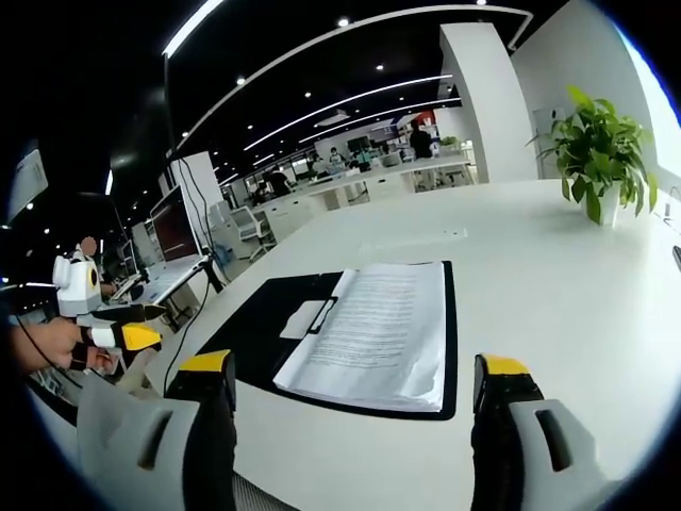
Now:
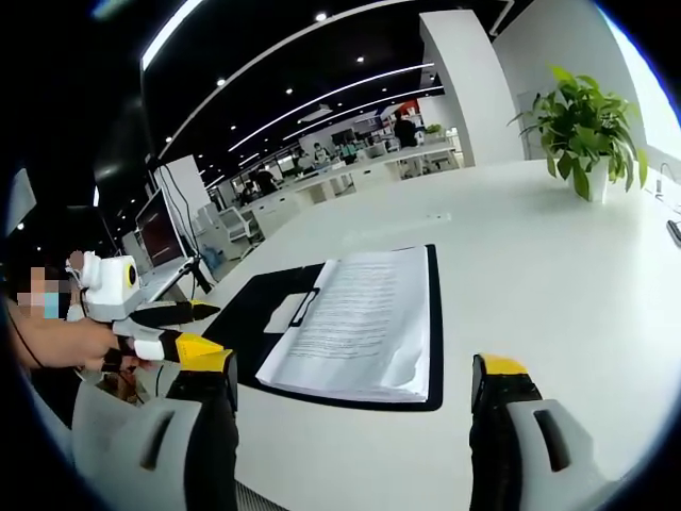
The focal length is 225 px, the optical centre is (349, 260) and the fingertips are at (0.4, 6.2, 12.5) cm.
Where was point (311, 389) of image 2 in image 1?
[330, 396]
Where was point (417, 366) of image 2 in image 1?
[435, 378]
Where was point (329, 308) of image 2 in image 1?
[348, 318]
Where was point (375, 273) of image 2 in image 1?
[393, 285]
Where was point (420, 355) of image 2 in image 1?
[438, 367]
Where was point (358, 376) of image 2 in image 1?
[377, 385]
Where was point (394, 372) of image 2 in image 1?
[413, 383]
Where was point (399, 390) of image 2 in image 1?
[417, 399]
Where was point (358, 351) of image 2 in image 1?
[377, 362]
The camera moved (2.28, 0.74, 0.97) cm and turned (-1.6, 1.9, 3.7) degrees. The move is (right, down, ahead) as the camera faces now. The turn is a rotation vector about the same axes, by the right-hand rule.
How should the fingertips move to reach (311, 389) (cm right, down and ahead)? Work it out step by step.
Same point in image 1: (330, 396)
Lens distortion: too large to triangulate
Depth ≈ 21.9 cm
Right of the camera ≈ -4.3 cm
Down from the camera ≈ 14.3 cm
Offset = (right, down, depth) - fingertips = (-4.3, 14.3, 21.9) - (0.4, 6.2, 12.5) = (-4.7, 8.1, 9.4) cm
Between the fingers? no
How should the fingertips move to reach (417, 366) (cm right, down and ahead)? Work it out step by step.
Same point in image 1: (435, 378)
Lens distortion: too large to triangulate
Depth ≈ 19.6 cm
Right of the camera ≈ 6.6 cm
Down from the camera ≈ 10.4 cm
Offset = (right, down, depth) - fingertips = (6.6, 10.4, 19.6) - (0.4, 6.2, 12.5) = (6.2, 4.2, 7.1) cm
Between the fingers? no
